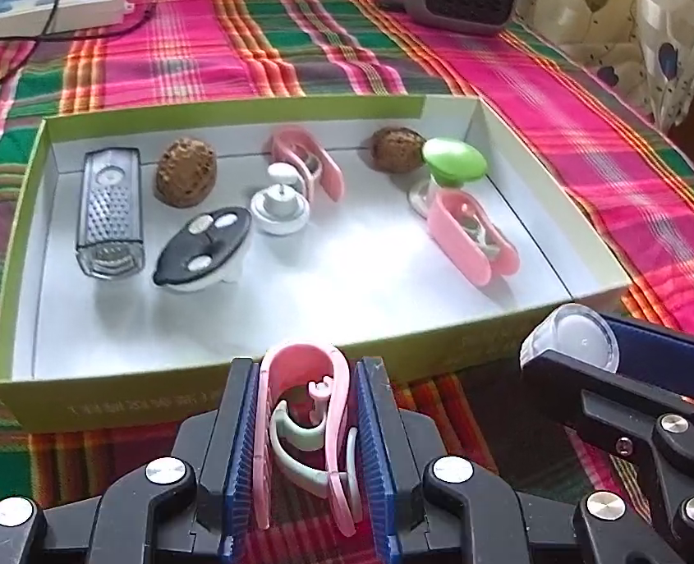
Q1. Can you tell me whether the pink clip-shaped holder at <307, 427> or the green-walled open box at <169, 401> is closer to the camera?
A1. The pink clip-shaped holder.

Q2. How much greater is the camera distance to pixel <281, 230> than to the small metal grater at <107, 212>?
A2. Roughly 1.2 in.

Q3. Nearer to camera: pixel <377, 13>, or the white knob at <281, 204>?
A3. The white knob at <281, 204>.

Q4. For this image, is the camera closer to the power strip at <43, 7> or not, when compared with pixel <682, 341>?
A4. No.

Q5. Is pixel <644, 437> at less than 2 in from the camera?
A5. No.

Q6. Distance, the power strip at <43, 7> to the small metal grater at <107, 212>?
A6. Roughly 11.2 in.

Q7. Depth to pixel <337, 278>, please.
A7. Roughly 8.4 in.

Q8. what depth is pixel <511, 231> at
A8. Roughly 10.0 in.

